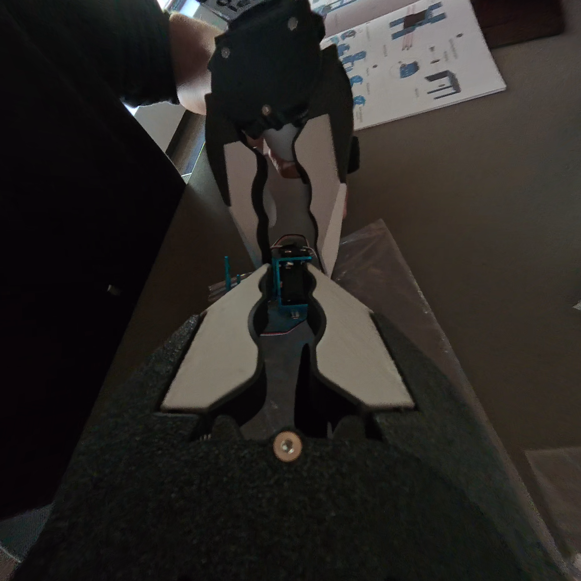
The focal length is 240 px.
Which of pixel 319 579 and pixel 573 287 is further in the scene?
pixel 573 287

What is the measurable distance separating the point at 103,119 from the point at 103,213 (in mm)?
95

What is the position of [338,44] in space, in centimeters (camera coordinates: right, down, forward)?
(6.6, -34.0, 33.7)

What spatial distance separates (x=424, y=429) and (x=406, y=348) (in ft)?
0.087

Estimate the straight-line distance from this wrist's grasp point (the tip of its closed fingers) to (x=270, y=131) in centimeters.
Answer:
10.1

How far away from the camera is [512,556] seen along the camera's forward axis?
0.126 ft

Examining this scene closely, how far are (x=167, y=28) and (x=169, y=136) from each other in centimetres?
196.9

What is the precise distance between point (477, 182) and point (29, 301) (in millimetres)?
375

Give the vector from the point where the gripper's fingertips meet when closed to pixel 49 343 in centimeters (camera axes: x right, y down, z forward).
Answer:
(-20.1, 5.9, 5.2)

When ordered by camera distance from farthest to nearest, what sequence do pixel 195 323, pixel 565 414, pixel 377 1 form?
1. pixel 377 1
2. pixel 565 414
3. pixel 195 323

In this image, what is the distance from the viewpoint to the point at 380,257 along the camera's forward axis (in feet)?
0.668

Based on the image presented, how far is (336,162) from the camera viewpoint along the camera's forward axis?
149 mm

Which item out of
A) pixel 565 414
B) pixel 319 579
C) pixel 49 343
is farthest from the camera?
pixel 49 343

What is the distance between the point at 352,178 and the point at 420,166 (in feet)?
0.203

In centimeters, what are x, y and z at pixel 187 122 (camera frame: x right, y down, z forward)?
(-84.8, -138.3, 200.1)

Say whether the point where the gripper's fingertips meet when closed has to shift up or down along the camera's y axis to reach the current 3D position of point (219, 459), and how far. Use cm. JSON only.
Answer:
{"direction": "down", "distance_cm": 4.9}

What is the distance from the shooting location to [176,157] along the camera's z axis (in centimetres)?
183.6

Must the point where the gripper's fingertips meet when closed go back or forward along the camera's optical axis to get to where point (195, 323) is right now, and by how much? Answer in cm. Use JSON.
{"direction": "back", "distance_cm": 6.3}

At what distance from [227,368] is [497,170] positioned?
260mm

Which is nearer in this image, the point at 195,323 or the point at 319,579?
the point at 319,579

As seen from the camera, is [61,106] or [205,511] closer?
[205,511]

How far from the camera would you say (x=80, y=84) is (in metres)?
0.227

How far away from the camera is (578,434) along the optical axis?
12.9 cm

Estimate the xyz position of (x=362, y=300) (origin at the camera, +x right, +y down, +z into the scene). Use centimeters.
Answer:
(5.8, 0.8, 19.4)

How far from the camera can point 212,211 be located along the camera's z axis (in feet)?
0.966

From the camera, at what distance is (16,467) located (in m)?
0.191

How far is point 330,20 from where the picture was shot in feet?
1.176
